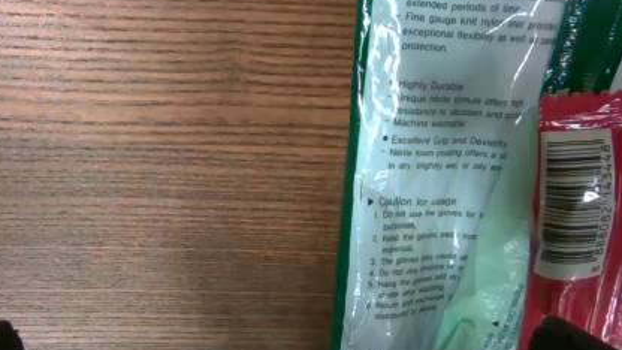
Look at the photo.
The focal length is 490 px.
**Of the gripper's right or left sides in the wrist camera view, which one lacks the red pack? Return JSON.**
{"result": "left"}

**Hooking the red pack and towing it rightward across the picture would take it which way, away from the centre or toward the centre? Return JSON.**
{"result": "away from the centre"}

